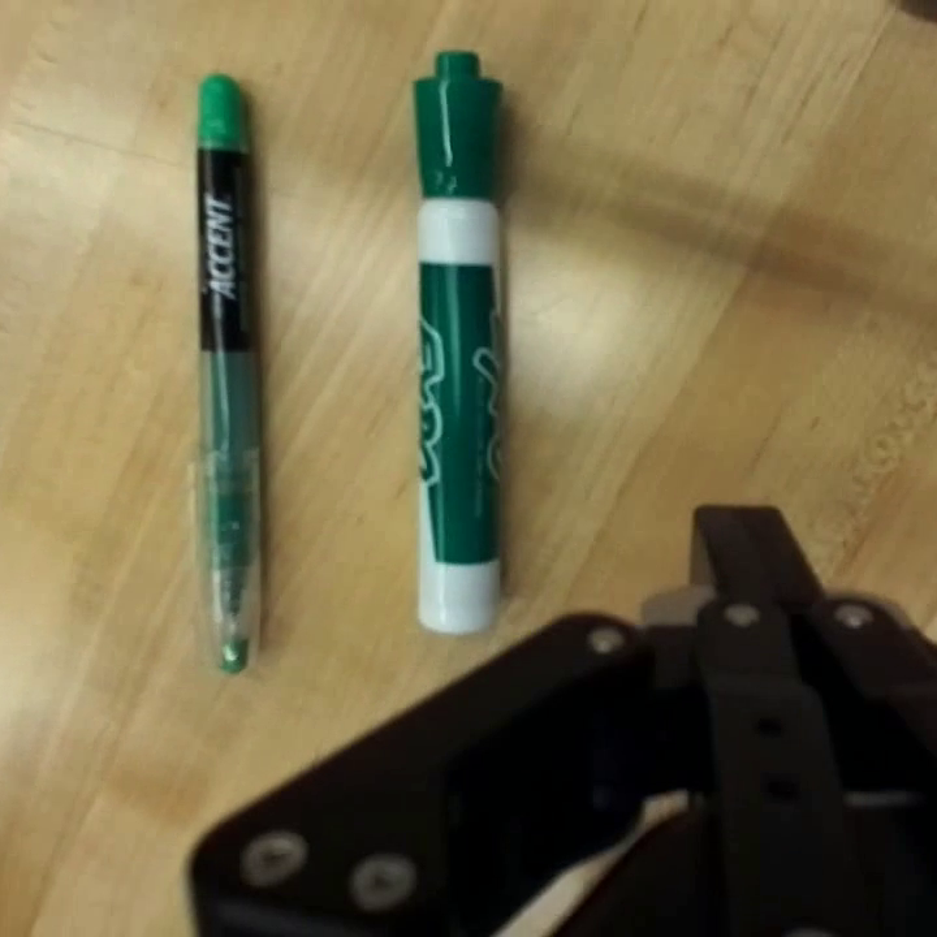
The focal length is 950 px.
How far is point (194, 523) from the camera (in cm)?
23.4
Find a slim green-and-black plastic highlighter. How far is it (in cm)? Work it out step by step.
Position in the image: (229, 378)
Edge pixels: (228, 78), (231, 673)
Apparent size = sqrt((231 - 228)^2 + (673 - 78)^2) = 595 px
True size: about 13.5 cm
Depth = focal length * true size / apparent size = 950 * 13.5 / 595 = 21.6 cm
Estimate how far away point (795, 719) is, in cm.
9.7
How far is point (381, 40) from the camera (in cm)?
20.6
